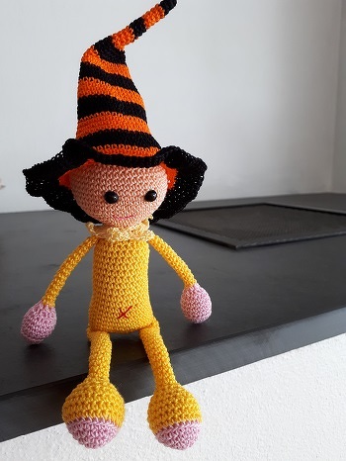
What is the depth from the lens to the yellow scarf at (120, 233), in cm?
26.9
